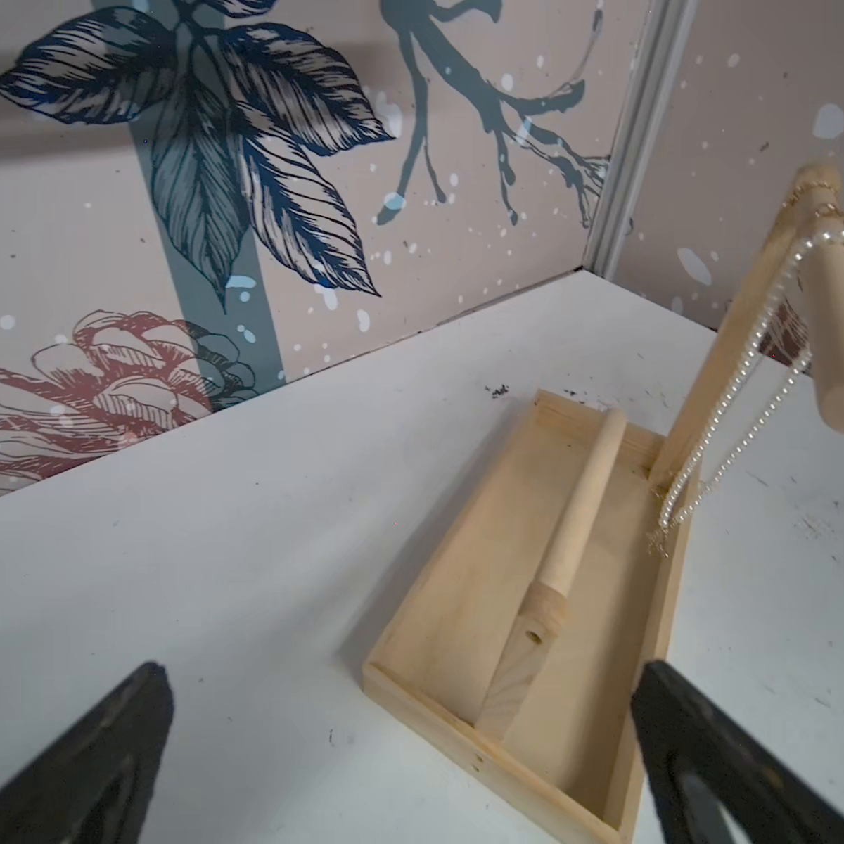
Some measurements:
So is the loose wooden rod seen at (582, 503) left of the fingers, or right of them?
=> right
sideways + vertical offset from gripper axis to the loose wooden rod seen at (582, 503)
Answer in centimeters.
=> right: 8.4 centimeters and down: 4.7 centimeters
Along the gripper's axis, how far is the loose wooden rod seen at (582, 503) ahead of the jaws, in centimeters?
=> 11.7 centimeters
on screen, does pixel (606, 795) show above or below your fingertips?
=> below
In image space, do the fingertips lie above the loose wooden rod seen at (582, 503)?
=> no
